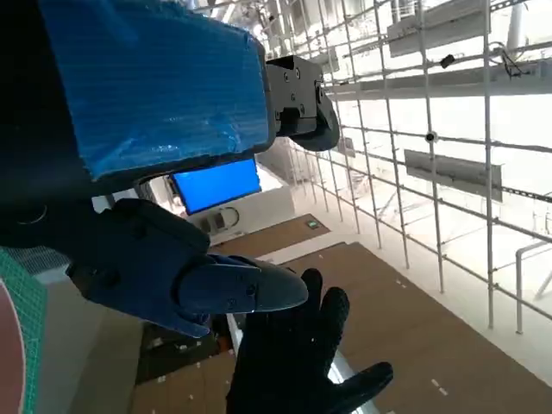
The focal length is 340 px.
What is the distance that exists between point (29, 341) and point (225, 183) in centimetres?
102.1

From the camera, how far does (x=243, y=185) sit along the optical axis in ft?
4.714

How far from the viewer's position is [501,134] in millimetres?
2248

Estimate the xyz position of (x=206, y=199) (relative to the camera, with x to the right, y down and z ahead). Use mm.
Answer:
(-287, -40, 1422)

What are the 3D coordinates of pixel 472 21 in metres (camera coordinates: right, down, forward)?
(1.244, -1.182, 2.112)

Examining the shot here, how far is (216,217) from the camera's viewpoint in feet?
15.381

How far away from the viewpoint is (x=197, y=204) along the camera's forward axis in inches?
56.01

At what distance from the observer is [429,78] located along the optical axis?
2.644 meters

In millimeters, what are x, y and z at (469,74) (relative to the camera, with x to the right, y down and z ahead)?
(1334, -922, 2295)

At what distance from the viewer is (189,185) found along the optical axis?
1.381 metres

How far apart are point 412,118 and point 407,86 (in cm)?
28.4

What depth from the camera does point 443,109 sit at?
8.709ft

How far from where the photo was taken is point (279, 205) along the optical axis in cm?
482.1

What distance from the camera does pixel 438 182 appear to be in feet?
9.734
